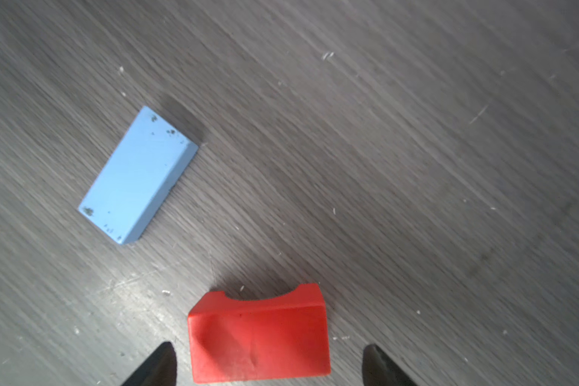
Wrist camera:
Which direction, right or left from the camera's perspective, does the red block at (265, 339) travel if someone pushes it directly toward the light blue block at (150, 159)?
left
If you traced a finger across the picture starting from its left side, would it hit the red block at (265, 339) after the light blue block at (150, 159)?
yes
If a loop walks image rows from top to bottom, which of the light blue block at (150, 159) or the red block at (265, 339) does it hit first?
the light blue block
